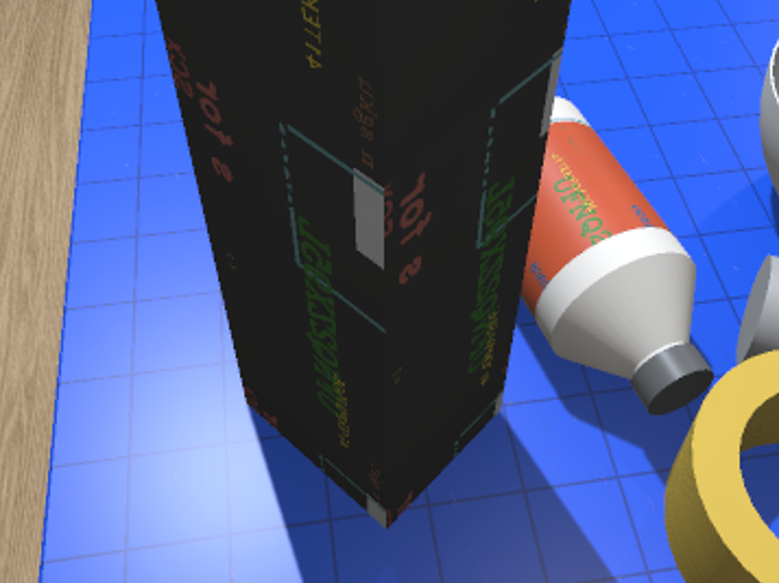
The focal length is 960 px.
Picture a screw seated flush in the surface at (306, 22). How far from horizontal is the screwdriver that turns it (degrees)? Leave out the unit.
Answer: 0
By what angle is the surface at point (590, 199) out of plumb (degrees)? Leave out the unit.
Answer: 85
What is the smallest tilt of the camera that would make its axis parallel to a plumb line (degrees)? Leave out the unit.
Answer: 36
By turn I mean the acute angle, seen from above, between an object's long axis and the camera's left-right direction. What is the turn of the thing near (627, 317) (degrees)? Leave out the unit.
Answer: 68
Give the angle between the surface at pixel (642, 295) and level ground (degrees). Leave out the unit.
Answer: 38
